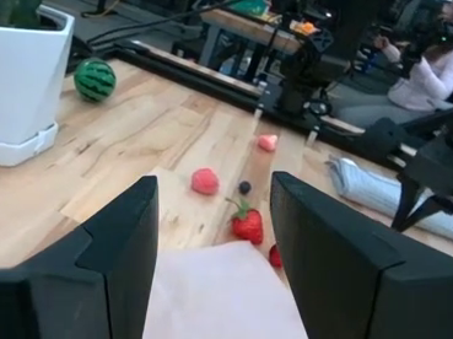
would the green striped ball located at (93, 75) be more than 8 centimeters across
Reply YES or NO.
NO
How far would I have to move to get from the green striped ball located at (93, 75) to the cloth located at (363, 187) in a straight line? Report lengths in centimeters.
41.7 centimeters
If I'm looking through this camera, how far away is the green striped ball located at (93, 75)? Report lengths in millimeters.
571 millimeters
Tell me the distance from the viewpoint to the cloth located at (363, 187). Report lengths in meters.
0.562 meters
